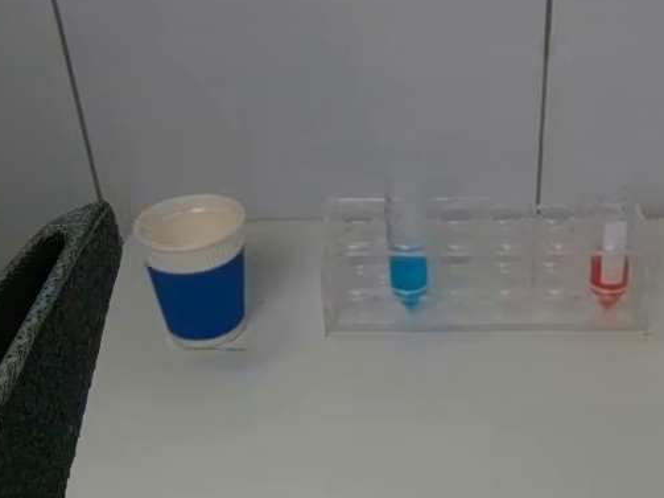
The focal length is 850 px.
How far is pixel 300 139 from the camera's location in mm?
764

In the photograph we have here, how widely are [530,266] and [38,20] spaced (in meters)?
0.46

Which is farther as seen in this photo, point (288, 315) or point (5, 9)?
point (5, 9)

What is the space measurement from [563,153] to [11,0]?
0.49 m

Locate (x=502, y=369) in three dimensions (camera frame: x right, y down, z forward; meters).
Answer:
(0.120, 0.084, 0.587)

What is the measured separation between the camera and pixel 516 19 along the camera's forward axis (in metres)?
0.68

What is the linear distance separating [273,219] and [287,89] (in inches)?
4.98

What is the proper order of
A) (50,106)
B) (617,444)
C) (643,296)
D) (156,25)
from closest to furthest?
(617,444) < (643,296) < (156,25) < (50,106)

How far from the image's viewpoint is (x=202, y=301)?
2.006ft

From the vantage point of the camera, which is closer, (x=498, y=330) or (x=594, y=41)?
(x=498, y=330)

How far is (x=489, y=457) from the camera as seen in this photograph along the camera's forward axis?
1.697 ft

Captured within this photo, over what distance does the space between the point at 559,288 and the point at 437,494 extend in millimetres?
193

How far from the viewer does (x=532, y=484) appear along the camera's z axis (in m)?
0.49

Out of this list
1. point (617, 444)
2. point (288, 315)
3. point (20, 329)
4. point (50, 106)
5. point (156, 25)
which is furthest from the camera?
point (50, 106)

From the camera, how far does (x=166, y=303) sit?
2.033 ft

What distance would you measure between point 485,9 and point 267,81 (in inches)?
7.65

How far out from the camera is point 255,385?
23.53 inches

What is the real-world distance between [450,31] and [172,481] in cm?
40.9

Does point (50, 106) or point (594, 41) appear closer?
point (594, 41)

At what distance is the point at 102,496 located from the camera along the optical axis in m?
0.52

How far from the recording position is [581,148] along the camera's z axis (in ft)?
2.41

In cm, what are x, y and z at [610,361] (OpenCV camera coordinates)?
(19.6, 7.9, 58.3)

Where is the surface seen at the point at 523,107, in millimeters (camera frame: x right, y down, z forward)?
(165, -121, 721)
